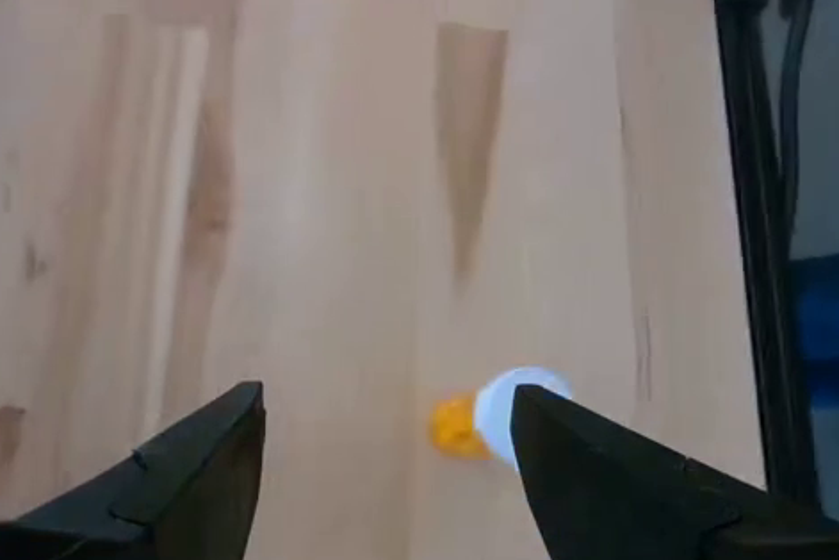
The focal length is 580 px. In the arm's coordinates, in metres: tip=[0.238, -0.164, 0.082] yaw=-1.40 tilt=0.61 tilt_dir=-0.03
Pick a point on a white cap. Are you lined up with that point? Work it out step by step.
White cap: pixel (488, 420)
Going straight down, the gripper lands at: (341, 434)
Error right in the image ≈ 0.032 m
Error up in the image ≈ 0.001 m
Image right, in the arm's axes = (cos(yaw), sin(yaw)) = (cos(-1.40), sin(-1.40)) = (0.170, -0.985)
Image up, in the arm's axes = (-sin(yaw), cos(yaw)) = (0.985, 0.170)
Move = error right · image right + error up · image up = 0.032 · (0.170, -0.985) + 0.001 · (0.985, 0.170) = (0.006, -0.031) m
Target = tip + move = (0.238, -0.164) + (0.006, -0.031) = (0.244, -0.195) m
Length of the move = √(0.006² + (-0.031)²) = 0.032 m
Lined up (within 0.02 m)? 0.032 ≥ 0.02, so no
